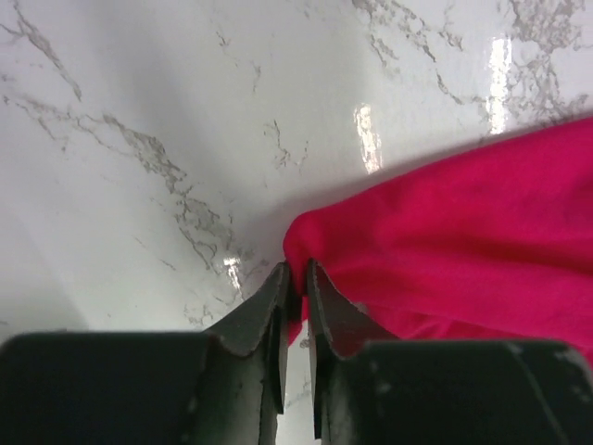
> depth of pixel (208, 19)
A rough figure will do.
Approximately 12 centimeters
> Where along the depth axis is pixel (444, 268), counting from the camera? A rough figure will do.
Approximately 16 centimeters
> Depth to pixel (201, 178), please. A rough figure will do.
Approximately 14 centimeters
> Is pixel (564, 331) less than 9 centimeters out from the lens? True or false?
False
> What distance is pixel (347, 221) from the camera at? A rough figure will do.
Approximately 15 centimeters
